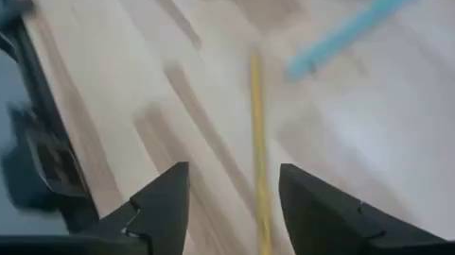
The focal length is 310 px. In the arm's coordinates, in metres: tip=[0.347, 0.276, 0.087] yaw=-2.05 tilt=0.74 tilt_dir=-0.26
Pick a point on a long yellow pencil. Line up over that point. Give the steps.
Long yellow pencil: pixel (263, 189)
Spot straight below the gripper: (253, 205)
Offset right in the picture: about 0.007 m
Offset up in the picture: about 0.010 m
Picture right, in the arm's axes = (cos(yaw), sin(yaw)) = (cos(-2.05), sin(-2.05)) = (-0.461, -0.887)
Picture up, in the arm's axes = (-sin(yaw), cos(yaw)) = (0.887, -0.461)
Move = offset right * picture right + offset up * picture up = 0.007 * (-0.461, -0.887) + 0.010 * (0.887, -0.461) = (0.006, -0.011) m
Goal = tip + move = (0.347, 0.276) + (0.006, -0.011) = (0.353, 0.265) m
Length of the move = sqrt(0.006^2 + (-0.011)^2) = 0.013 m
Lined up before the move (within 0.02 m)? 0.013 < 0.02, so yes
